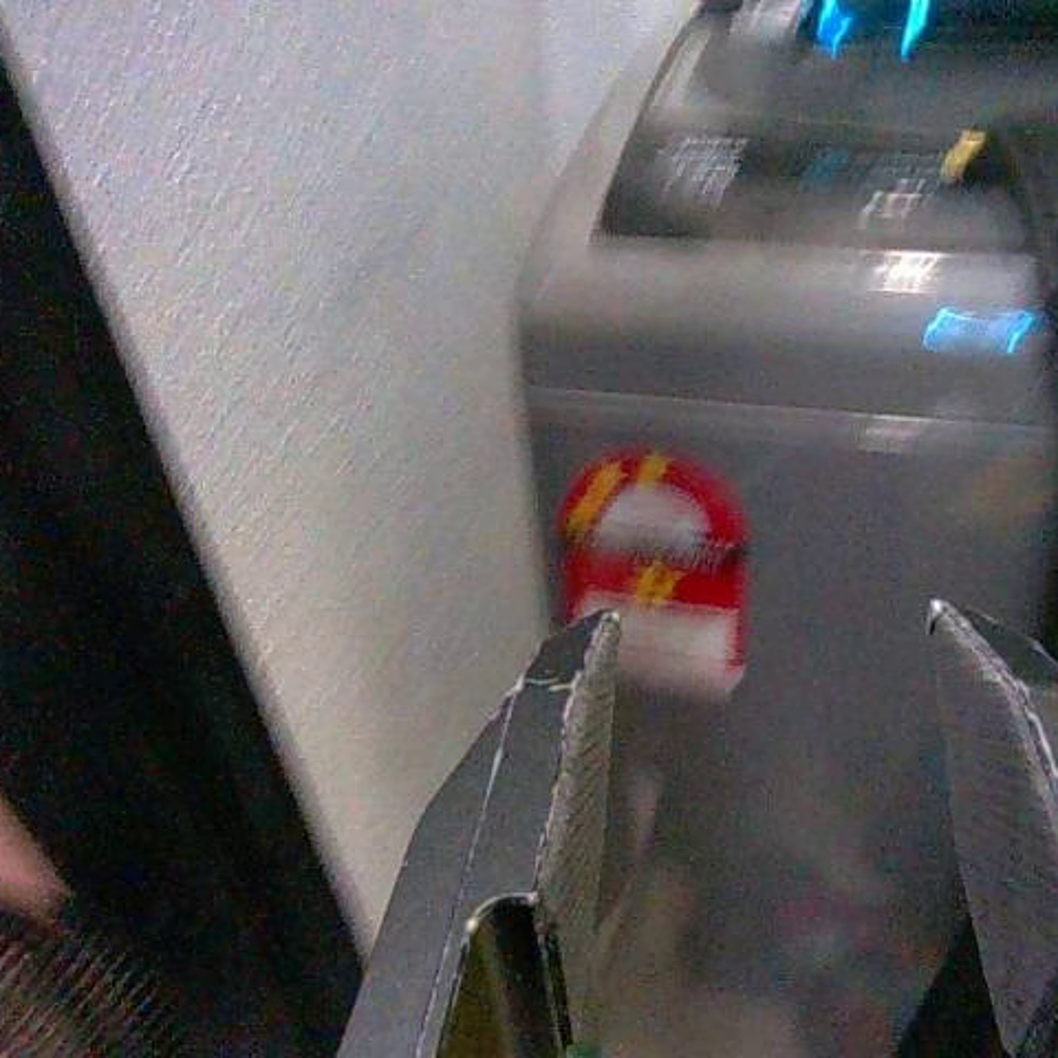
The red round sticker located at x=651, y=530 width in metres? Round it. Number only.
Answer: 0.08
Let me know the depth of the red round sticker located at x=651, y=530. [metres] Round it. Number only.
Answer: 0.36
